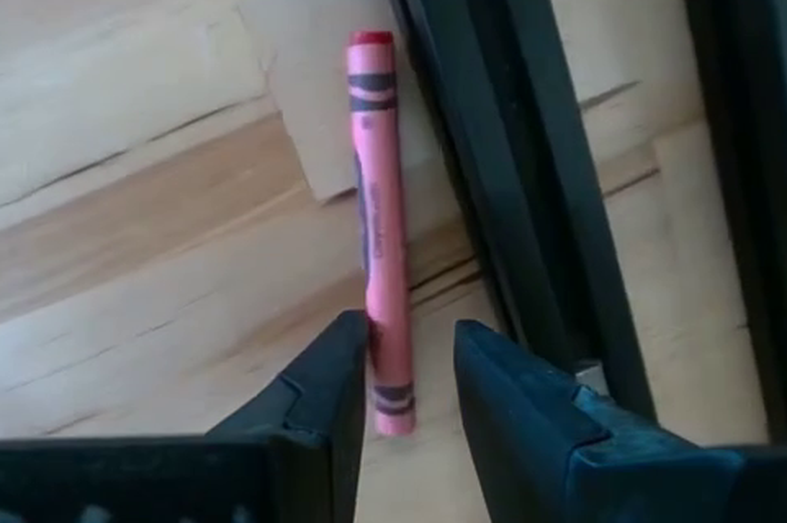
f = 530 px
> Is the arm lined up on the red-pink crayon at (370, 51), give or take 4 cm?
no
